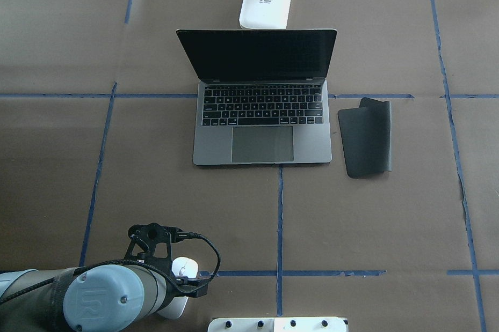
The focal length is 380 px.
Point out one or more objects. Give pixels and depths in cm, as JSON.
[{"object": "black mouse pad", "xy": [366, 128], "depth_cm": 86.2}, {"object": "white computer mouse", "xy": [181, 266], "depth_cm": 73.9}, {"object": "grey laptop", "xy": [262, 98], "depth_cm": 89.0}, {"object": "white desk lamp", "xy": [265, 4], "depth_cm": 96.9}]
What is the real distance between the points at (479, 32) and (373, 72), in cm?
30.9
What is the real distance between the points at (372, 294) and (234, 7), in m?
0.761
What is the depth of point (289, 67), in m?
0.909
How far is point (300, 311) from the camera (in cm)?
73.4
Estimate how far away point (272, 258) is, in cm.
76.5
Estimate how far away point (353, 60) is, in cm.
93.5
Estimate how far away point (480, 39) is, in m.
0.960
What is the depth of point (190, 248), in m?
0.770
